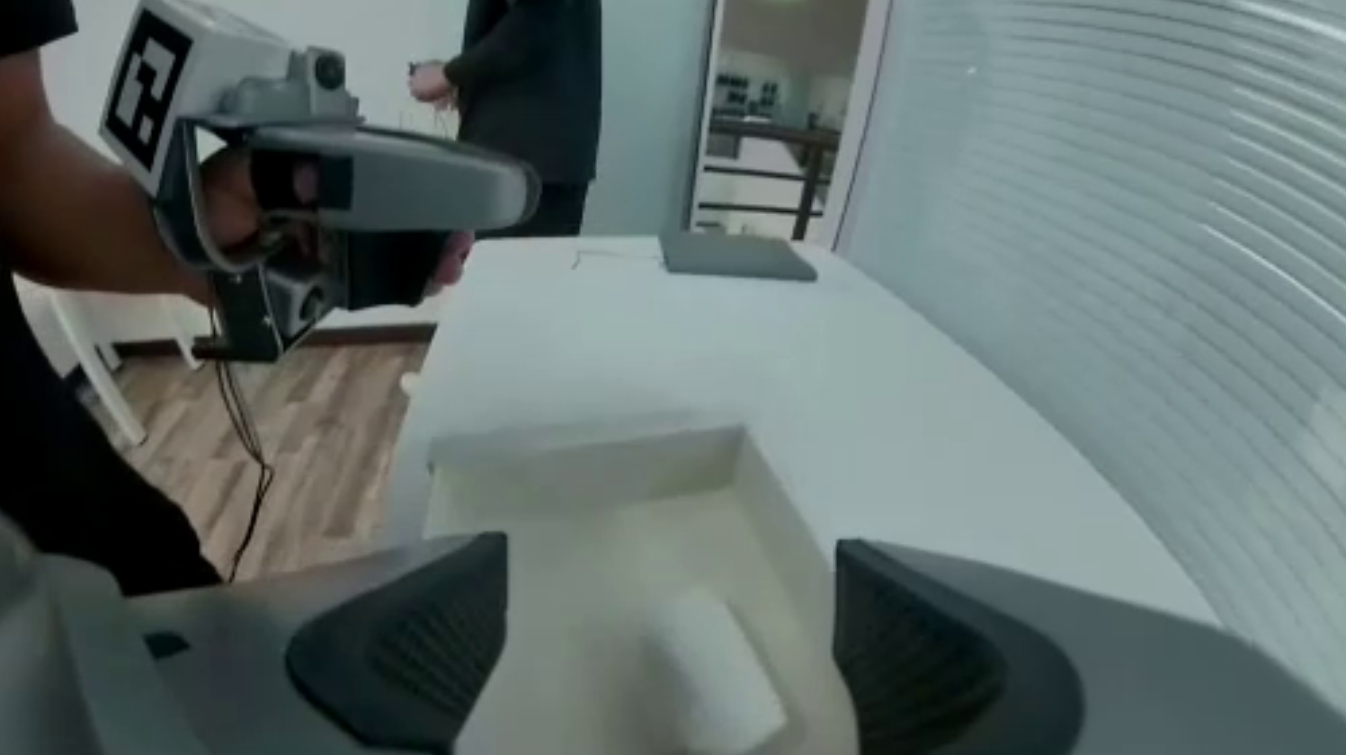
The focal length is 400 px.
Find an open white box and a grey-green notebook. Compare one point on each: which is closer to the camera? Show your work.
Open white box: at (597, 475), depth: about 20.5 cm
Grey-green notebook: at (737, 254), depth: about 57.6 cm
Compare the depths: 20.5 < 57.6
Closer to the camera: open white box
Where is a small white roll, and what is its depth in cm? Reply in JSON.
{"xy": [708, 683], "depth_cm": 15.0}
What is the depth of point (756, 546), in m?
0.211
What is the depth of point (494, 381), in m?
0.316
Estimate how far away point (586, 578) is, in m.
0.189
